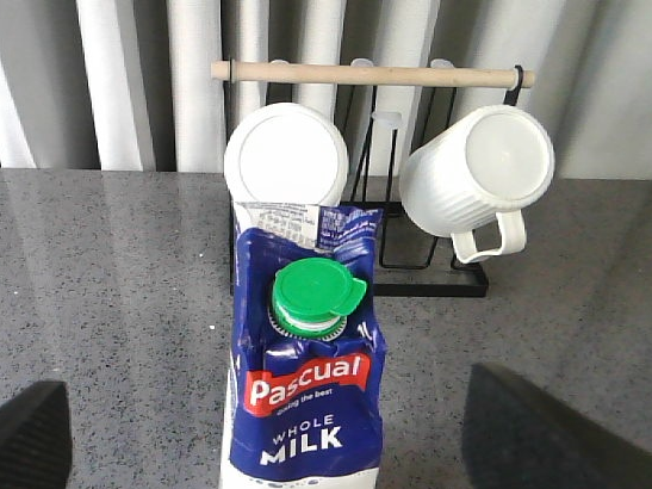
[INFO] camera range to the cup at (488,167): 40.4 centimeters.
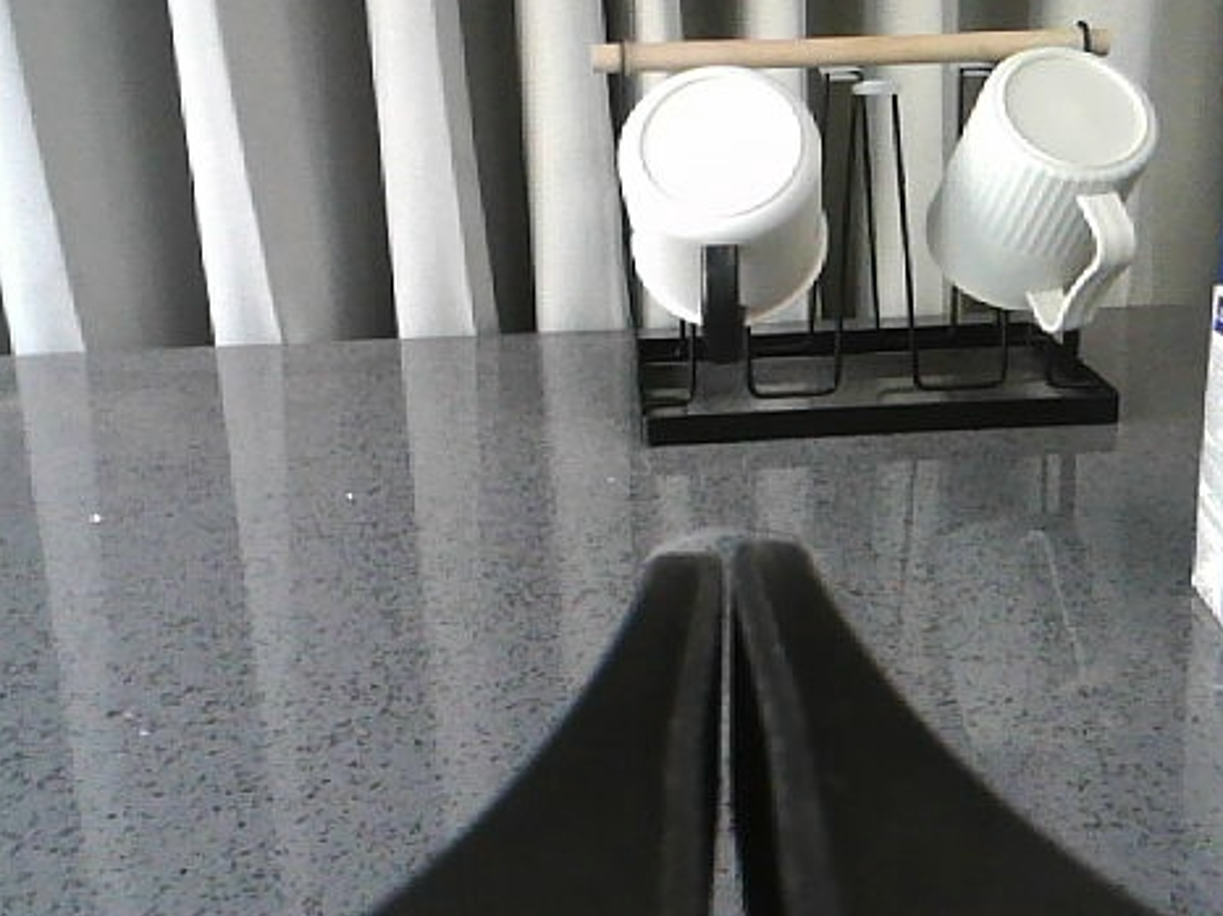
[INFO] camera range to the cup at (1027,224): 55.1 centimeters.
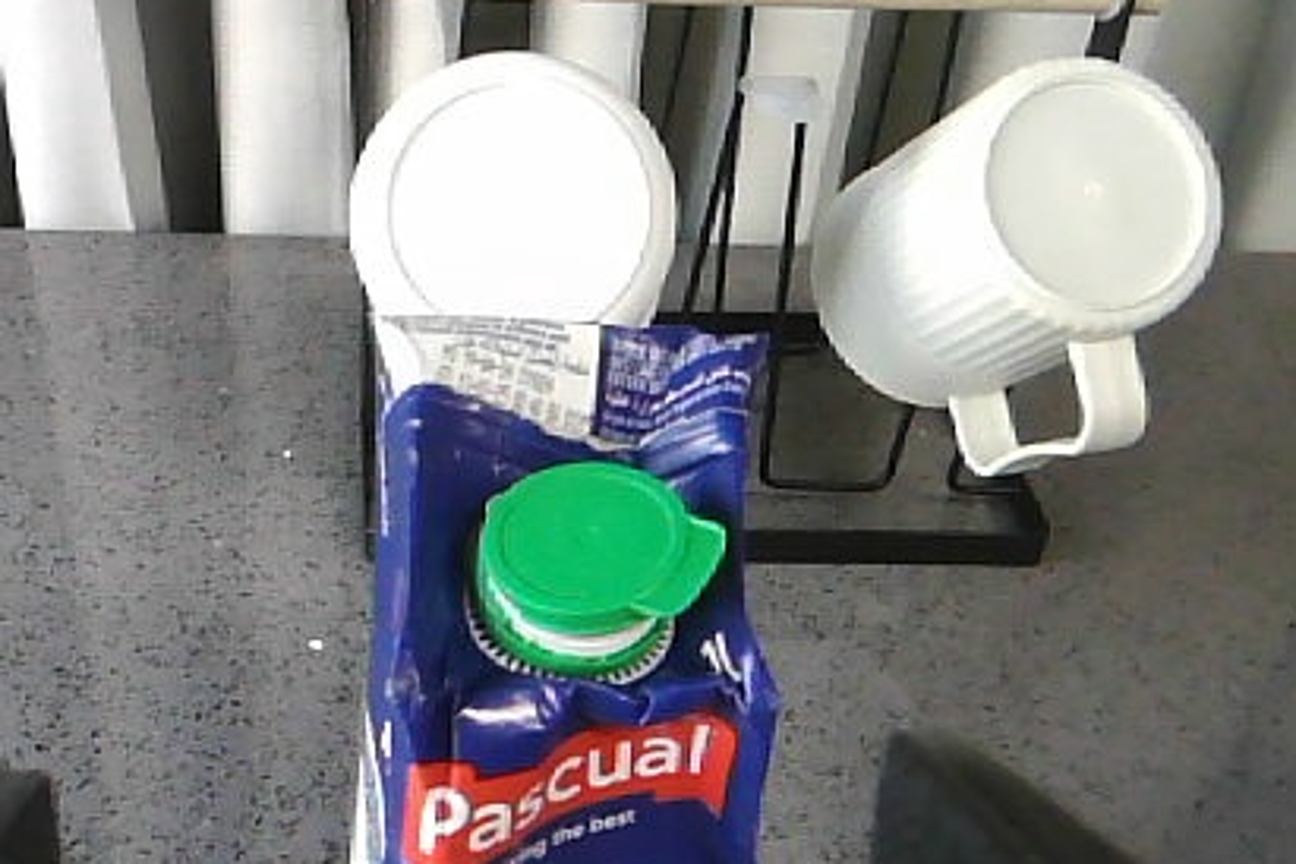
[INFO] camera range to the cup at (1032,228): 40.3 centimeters.
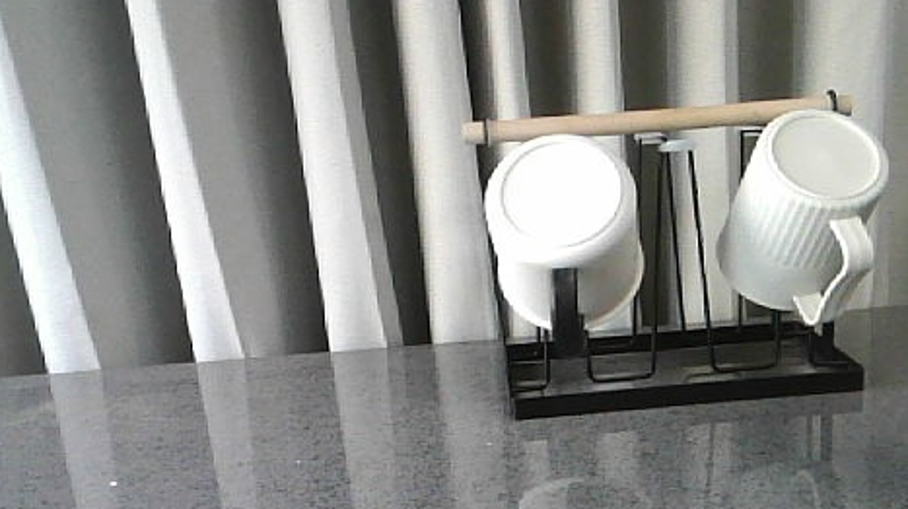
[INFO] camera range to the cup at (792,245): 54.7 centimeters.
